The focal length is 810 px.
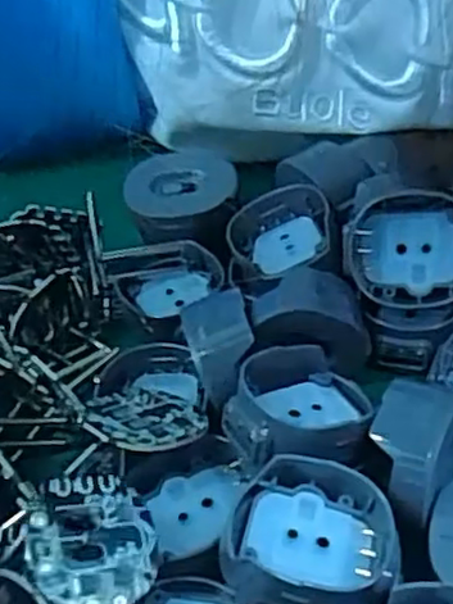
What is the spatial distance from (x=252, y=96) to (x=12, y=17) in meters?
0.065

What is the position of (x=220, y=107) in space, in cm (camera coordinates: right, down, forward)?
(-0.1, -5.0, 21.5)

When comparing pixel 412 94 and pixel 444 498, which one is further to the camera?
pixel 412 94

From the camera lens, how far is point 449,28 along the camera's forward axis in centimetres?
17.2

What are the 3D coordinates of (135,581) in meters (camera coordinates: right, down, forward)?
(-0.015, 0.048, 0.138)

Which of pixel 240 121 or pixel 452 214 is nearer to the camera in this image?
pixel 452 214

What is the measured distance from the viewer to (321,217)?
7.76 inches

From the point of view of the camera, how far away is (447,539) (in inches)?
5.43

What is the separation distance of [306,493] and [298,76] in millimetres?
108

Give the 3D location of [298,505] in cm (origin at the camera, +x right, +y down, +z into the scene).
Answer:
(1.3, 3.6, 14.1)

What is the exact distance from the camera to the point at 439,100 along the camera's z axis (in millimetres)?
189

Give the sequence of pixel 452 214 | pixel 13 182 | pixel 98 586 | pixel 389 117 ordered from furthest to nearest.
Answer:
pixel 13 182 → pixel 389 117 → pixel 452 214 → pixel 98 586

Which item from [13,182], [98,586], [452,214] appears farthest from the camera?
[13,182]

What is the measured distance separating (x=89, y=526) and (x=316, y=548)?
0.039 m

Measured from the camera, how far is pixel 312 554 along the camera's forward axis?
13.5 centimetres

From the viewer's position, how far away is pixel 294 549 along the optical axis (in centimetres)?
13.5

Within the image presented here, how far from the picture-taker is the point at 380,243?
179mm

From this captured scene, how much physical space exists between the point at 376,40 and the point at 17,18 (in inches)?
3.67

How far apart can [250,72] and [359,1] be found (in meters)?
0.032

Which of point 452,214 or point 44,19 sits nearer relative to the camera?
point 452,214

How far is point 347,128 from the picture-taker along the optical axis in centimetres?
20.9

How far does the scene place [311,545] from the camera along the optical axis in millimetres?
136

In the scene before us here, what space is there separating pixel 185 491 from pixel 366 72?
107 mm
